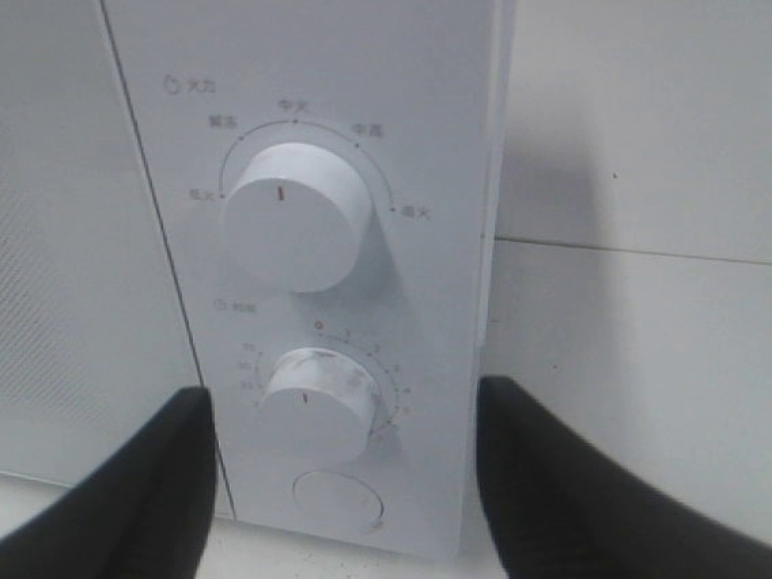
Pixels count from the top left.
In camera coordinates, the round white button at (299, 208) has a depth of 6 inches.
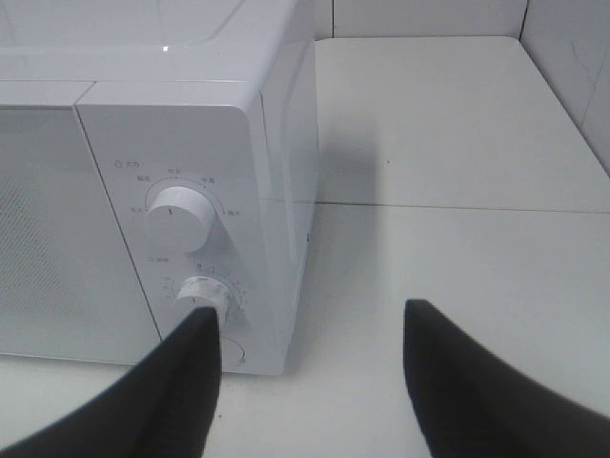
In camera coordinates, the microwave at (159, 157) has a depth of 10 inches.
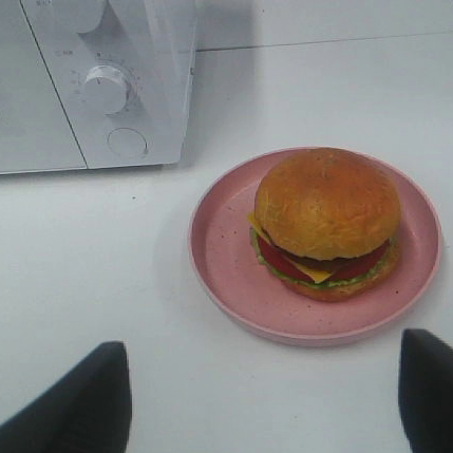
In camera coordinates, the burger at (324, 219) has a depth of 14 inches.
